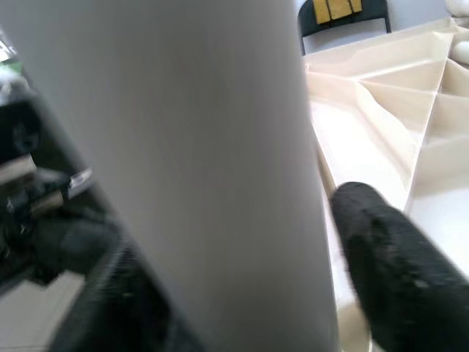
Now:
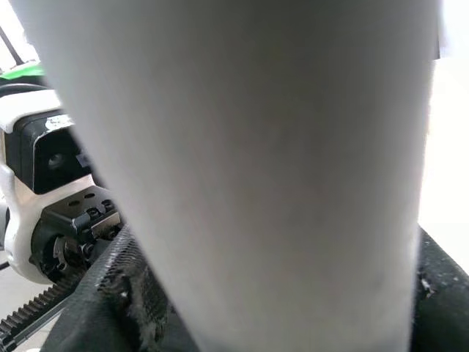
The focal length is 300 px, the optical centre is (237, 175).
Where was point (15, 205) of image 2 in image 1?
out of view
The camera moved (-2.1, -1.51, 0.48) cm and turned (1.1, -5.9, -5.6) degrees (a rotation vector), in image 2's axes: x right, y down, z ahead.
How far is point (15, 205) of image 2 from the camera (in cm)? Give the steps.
Match in image 1: out of view, so can't triangulate
Depth ≈ 14.2 cm
